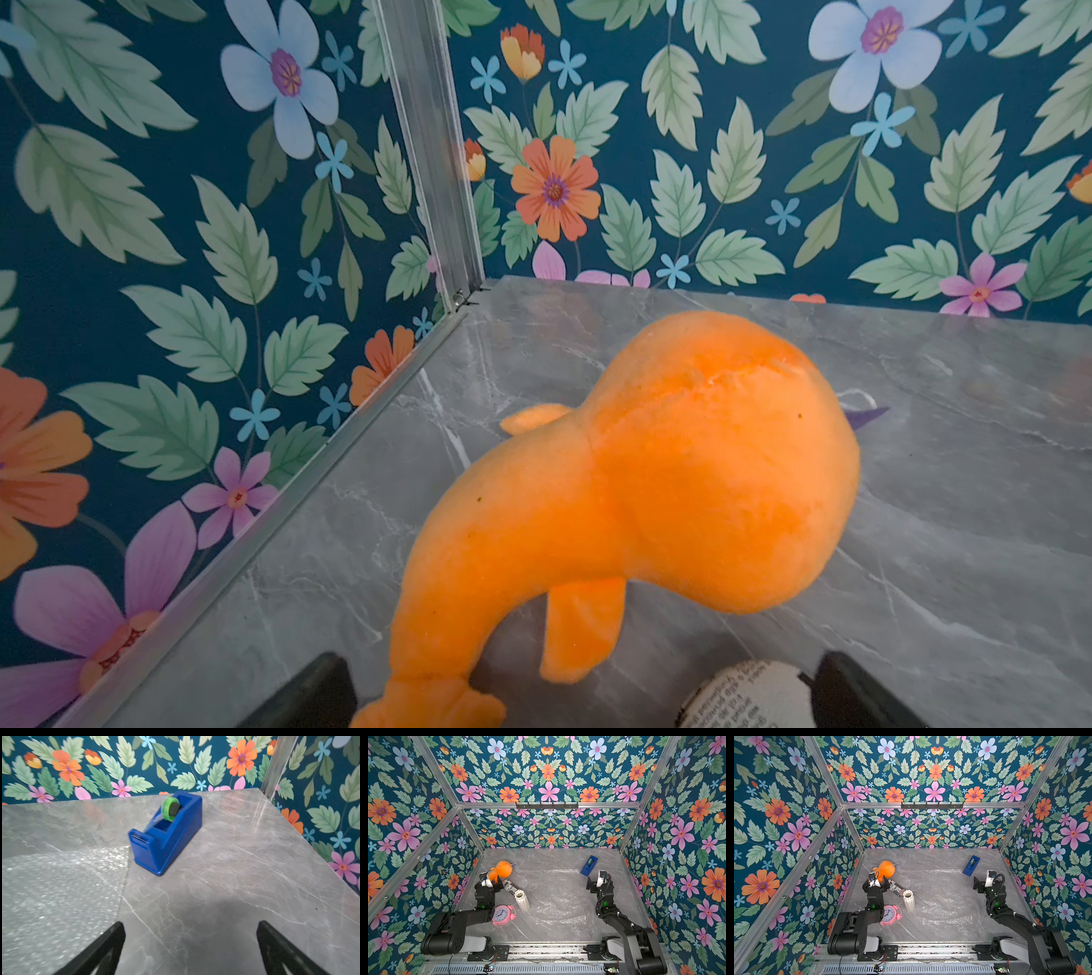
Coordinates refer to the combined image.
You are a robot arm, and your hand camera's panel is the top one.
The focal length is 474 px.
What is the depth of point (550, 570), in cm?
18.2
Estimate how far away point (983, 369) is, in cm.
34.0
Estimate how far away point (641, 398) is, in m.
0.181
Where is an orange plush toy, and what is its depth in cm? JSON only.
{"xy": [639, 487], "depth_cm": 17.3}
